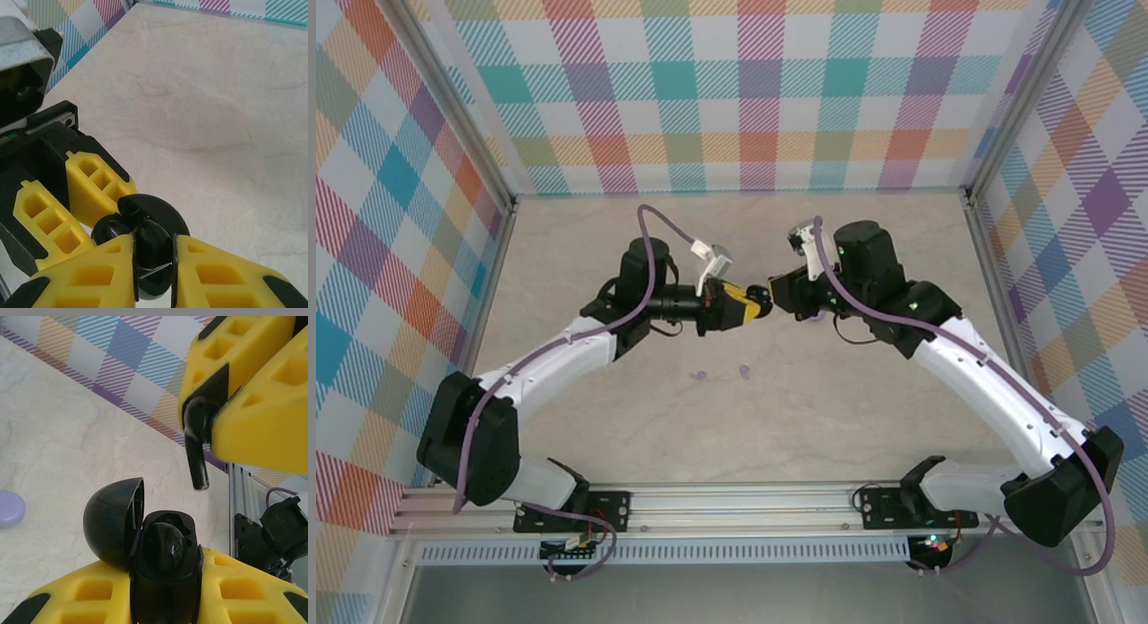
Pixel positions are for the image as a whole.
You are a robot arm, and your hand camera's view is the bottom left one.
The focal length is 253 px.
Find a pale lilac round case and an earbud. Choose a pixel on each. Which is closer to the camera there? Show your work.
Pale lilac round case: pixel (2, 508), depth ≈ 30.2 cm
Earbud: pixel (196, 438), depth ≈ 8.2 cm
Compare the depths: 8.2 < 30.2
Answer: earbud
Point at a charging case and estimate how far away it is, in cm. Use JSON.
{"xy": [113, 521], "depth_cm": 6.9}
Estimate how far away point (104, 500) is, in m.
0.08
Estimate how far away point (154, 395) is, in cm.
68.1
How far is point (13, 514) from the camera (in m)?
0.30
